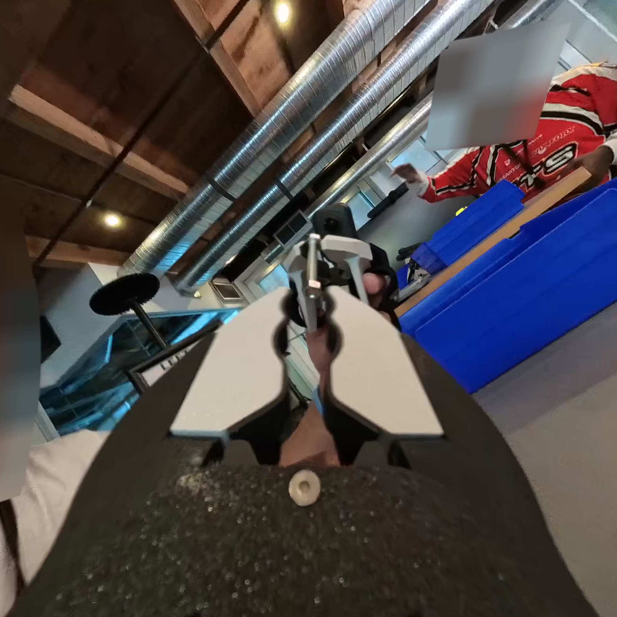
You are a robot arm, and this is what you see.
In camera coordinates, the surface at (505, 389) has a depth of 28cm.
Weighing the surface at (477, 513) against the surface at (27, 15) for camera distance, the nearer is the surface at (477, 513).
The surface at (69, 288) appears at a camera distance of 301cm.
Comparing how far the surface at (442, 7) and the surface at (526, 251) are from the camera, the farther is the surface at (442, 7).
